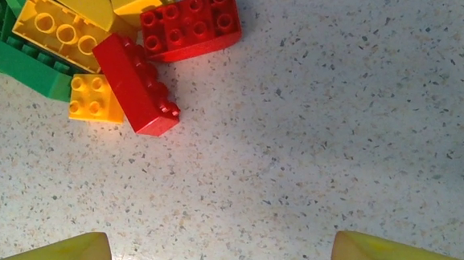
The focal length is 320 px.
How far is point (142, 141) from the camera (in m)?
0.220
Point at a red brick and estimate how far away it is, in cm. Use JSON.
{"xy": [136, 84], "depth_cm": 18.8}
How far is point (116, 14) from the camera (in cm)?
19.9
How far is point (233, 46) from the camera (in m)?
0.207
